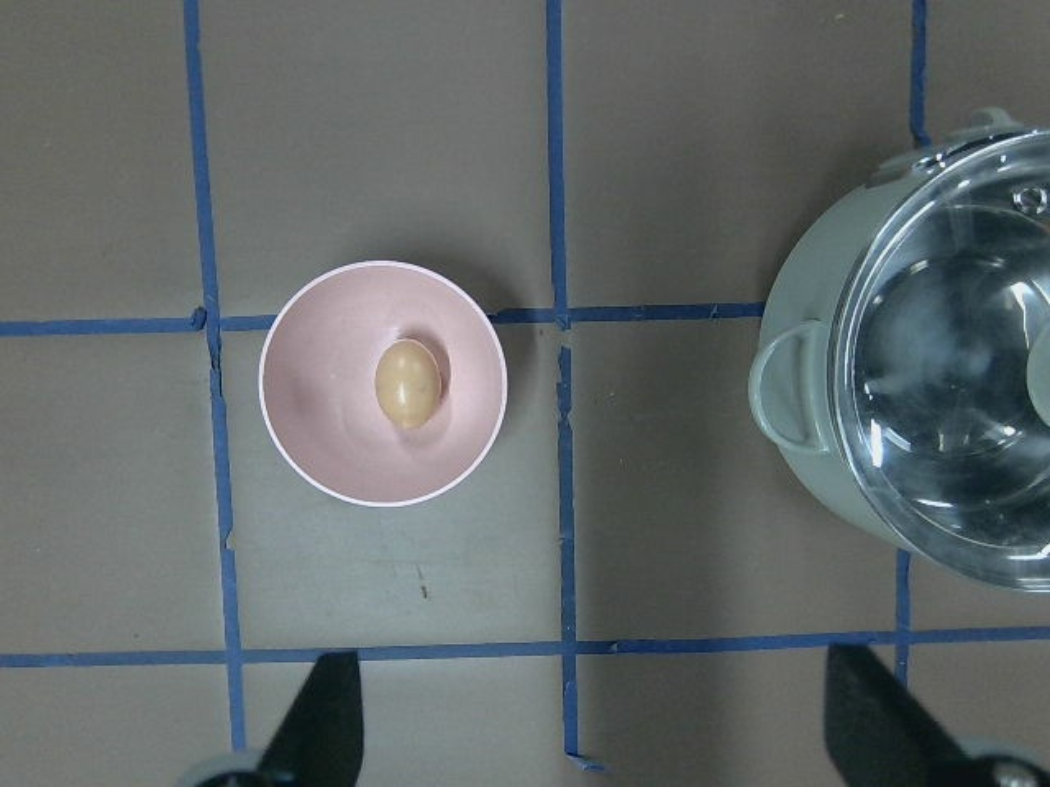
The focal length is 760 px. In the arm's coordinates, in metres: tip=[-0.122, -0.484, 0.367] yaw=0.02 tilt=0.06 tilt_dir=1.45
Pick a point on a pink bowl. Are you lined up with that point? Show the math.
Pink bowl: at (330, 336)
Going straight down, the gripper lands at: (547, 451)
Gap right in the image: about -0.142 m
Gap up in the image: about 0.081 m
Image right, in the arm's axes = (cos(yaw), sin(yaw)) = (cos(0.02), sin(0.02)) = (1.000, 0.020)
Image up, in the arm's axes = (-sin(yaw), cos(yaw)) = (-0.020, 1.000)
Move = gap right * image right + gap up * image up = -0.142 * (1.000, 0.020) + 0.081 * (-0.020, 1.000) = (-0.144, 0.078) m
New position = tip + move = (-0.122, -0.484) + (-0.144, 0.078) = (-0.266, -0.406) m
Length of the move = sqrt((-0.144)^2 + 0.078^2) = 0.164 m
Lined up (within 0.02 m)? 0.164 >= 0.02, so no
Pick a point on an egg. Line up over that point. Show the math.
Egg: at (406, 369)
Going straight down, the gripper lands at: (547, 451)
Gap right in the image: about -0.091 m
Gap up in the image: about 0.059 m
Image right, in the arm's axes = (cos(yaw), sin(yaw)) = (cos(0.02), sin(0.02)) = (1.000, 0.020)
Image up, in the arm's axes = (-sin(yaw), cos(yaw)) = (-0.020, 1.000)
Move = gap right * image right + gap up * image up = -0.091 * (1.000, 0.020) + 0.059 * (-0.020, 1.000) = (-0.092, 0.057) m
New position = tip + move = (-0.122, -0.484) + (-0.092, 0.057) = (-0.214, -0.427) m
Length of the move = sqrt((-0.092)^2 + 0.057^2) = 0.108 m
Lined up before the move (within 0.02 m)? 0.108 >= 0.02, so no
